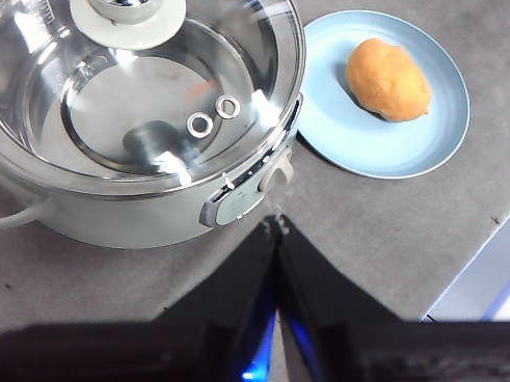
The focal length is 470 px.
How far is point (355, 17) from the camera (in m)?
0.53
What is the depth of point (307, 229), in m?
0.43
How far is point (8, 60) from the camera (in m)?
0.34
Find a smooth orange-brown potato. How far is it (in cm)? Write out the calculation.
Location: (386, 82)
Opposite edges: (358, 46), (414, 117)
Size in the image = √((414 - 358)² + (117 - 46)²) = 90 px
True size ≈ 8.9 cm
Depth = focal length · true size / size in the image = 470 · 8.9 / 90 = 46.5 cm
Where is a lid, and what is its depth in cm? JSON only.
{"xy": [71, 77], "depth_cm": 39.2}
